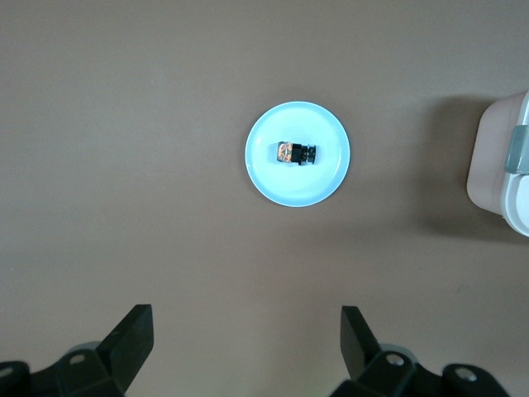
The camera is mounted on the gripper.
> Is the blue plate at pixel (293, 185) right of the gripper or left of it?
Hmm, right.
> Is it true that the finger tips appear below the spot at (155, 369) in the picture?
No.
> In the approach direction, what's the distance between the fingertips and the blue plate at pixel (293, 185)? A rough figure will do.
It's 43 cm.
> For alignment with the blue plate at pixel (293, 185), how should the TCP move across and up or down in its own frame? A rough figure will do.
Go 6 cm to the right and 5 cm up.
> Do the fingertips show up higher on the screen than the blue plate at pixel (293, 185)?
No.
